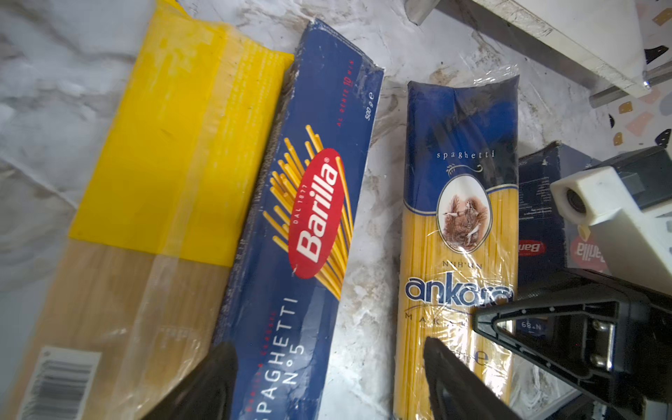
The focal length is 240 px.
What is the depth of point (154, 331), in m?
0.12
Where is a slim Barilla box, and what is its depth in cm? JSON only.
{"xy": [276, 321], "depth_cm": 14.0}
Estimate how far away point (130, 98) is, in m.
0.13
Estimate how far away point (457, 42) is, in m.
0.30
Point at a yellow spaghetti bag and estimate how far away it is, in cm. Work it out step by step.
Pixel: (460, 188)
Endpoints: (402, 245), (517, 250)
Apparent size = √((517 − 402)² + (250 − 245)²) = 115 px
Physical size ≈ 9.2 cm
Depth = focal length × physical size ÷ apparent size = 240 × 9.2 ÷ 115 = 19.2 cm
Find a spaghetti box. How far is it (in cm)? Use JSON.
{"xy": [551, 245], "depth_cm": 22.6}
